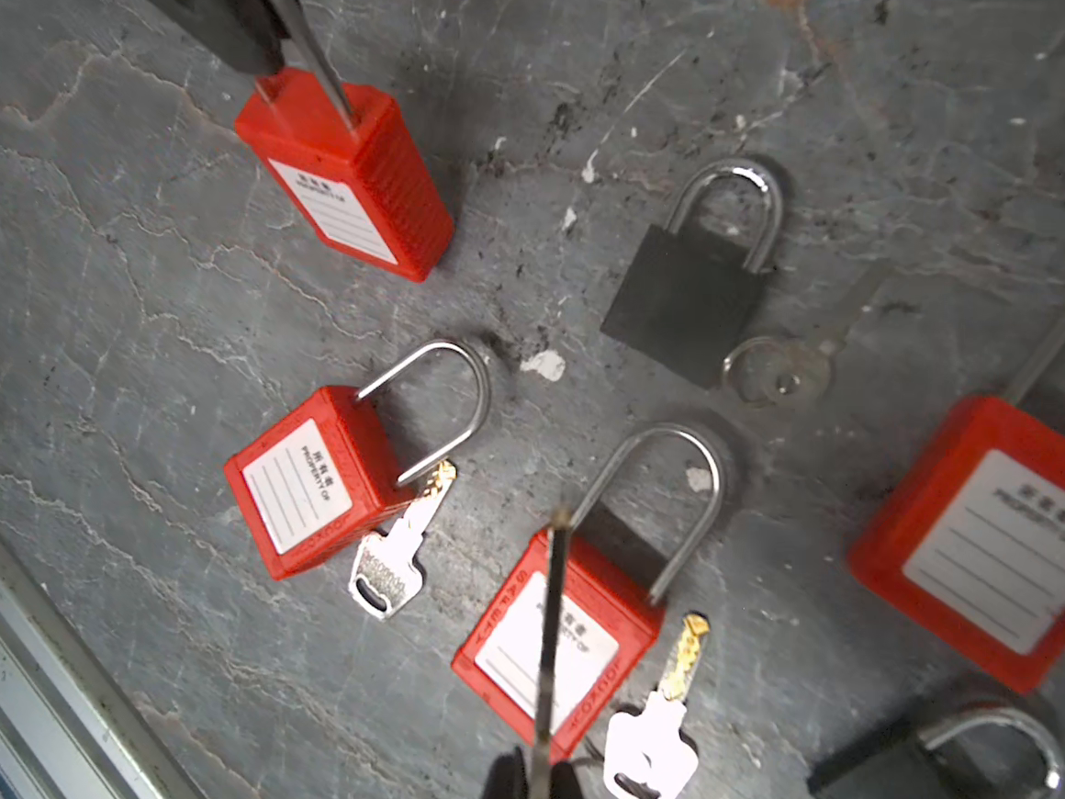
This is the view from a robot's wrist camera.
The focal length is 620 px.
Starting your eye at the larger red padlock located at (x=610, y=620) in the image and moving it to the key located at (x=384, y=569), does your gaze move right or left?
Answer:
Left.
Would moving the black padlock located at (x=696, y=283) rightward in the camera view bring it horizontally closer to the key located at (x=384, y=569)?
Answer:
No.
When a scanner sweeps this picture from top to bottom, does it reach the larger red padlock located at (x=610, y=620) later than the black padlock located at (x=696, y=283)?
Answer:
Yes.
